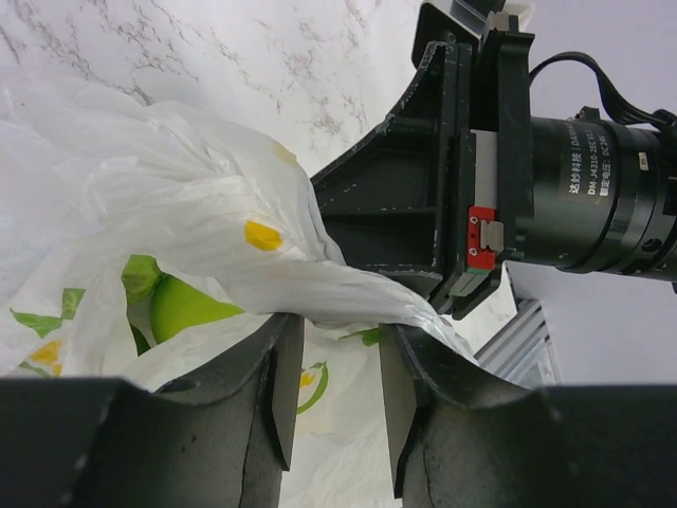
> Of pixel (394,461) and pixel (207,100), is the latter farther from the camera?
yes
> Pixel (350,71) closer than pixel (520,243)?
no
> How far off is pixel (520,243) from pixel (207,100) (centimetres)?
35.0 centimetres
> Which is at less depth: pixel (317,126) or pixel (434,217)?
pixel (434,217)
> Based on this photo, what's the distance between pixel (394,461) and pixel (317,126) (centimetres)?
41.2 centimetres
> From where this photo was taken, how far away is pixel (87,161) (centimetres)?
11.1 centimetres
